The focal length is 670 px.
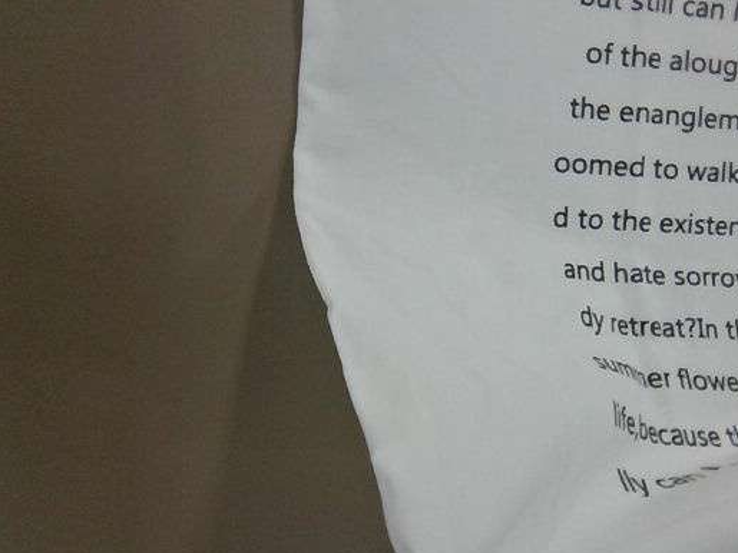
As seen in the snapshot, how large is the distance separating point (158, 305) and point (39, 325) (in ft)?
0.14

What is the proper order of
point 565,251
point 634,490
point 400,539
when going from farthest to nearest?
1. point 565,251
2. point 634,490
3. point 400,539

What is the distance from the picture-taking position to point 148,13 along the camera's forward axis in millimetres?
252

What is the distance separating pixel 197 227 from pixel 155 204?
18 millimetres

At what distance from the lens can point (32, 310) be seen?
0.26 metres

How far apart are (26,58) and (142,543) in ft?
0.62

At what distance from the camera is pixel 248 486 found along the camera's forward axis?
268 mm

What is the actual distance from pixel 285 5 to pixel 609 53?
0.13 metres

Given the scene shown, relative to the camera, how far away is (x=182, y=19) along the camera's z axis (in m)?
0.25

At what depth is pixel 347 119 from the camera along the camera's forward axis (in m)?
0.26

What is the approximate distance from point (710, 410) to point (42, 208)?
11.04 inches

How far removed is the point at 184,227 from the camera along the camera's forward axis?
25.9 cm

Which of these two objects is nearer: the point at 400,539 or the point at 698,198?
the point at 400,539

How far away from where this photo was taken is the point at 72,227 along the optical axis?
0.837ft

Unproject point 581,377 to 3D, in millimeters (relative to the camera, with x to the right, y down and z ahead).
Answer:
(86, 41, 268)

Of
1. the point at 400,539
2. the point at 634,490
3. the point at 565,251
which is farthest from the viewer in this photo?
the point at 565,251

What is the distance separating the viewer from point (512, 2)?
26.6 centimetres

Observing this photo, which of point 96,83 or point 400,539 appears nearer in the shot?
point 400,539

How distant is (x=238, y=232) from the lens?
261mm

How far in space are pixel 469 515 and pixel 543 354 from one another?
0.09 meters

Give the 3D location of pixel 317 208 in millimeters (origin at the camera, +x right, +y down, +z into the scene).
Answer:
(-20, -27, 263)

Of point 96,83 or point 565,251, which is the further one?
point 565,251

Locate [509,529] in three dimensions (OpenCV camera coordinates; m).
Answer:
(0.044, 0.080, 0.207)
